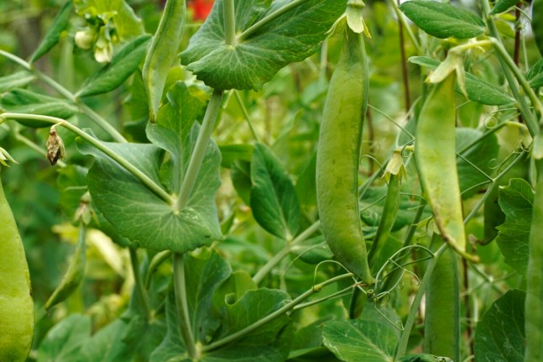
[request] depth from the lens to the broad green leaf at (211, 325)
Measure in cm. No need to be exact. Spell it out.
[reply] forty-one centimetres
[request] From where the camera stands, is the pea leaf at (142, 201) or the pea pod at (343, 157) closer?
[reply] the pea pod
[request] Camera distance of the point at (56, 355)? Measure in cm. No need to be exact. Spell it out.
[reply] fifty-one centimetres
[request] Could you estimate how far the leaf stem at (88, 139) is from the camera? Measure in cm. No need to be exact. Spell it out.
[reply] thirty-five centimetres
